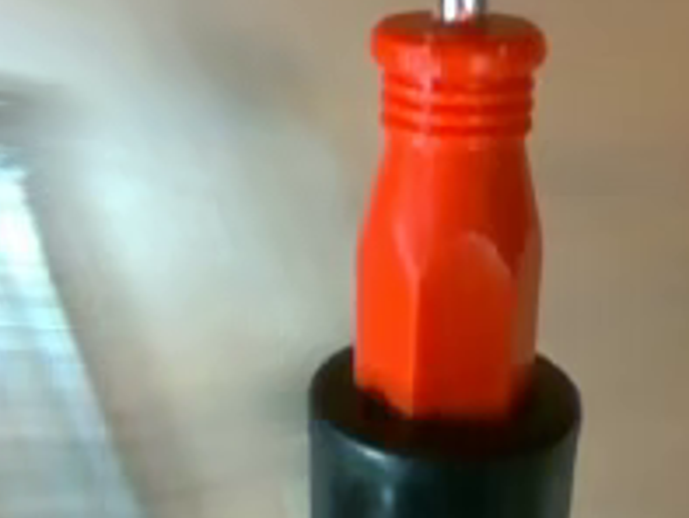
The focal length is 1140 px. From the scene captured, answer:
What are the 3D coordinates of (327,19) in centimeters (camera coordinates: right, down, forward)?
(-0.3, -4.5, 21.8)

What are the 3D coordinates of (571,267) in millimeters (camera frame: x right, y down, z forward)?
(43, 2, 209)

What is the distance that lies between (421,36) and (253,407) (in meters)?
0.179

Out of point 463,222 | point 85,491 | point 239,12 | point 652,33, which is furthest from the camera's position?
point 85,491

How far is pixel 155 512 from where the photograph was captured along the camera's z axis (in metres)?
0.257

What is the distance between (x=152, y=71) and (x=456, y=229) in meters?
0.175

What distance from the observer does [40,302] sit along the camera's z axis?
258mm

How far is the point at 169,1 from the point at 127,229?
0.048m

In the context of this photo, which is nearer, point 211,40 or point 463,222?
point 463,222

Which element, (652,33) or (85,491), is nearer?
(652,33)

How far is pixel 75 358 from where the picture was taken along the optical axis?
0.257m

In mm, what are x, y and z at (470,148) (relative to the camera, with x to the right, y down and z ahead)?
(8, -7, 69)

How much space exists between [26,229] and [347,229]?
0.076 m

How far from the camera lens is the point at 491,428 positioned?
0.072 m

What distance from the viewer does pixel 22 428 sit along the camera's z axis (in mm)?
267

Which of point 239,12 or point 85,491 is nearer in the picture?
point 239,12

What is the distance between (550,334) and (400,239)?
0.147 metres

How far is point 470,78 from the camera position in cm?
6.8

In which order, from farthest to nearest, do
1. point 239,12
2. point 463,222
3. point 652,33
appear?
point 239,12
point 652,33
point 463,222

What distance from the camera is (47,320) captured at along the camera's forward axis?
0.258 m

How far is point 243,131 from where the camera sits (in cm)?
23.0

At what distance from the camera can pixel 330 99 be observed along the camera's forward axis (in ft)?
0.726
